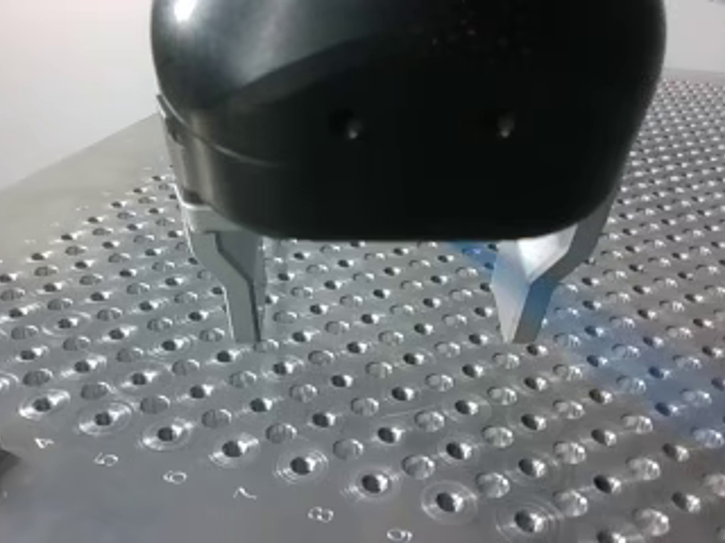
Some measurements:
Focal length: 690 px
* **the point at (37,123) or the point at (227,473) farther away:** point at (37,123)
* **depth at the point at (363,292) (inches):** 10.7
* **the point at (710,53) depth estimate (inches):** 43.1
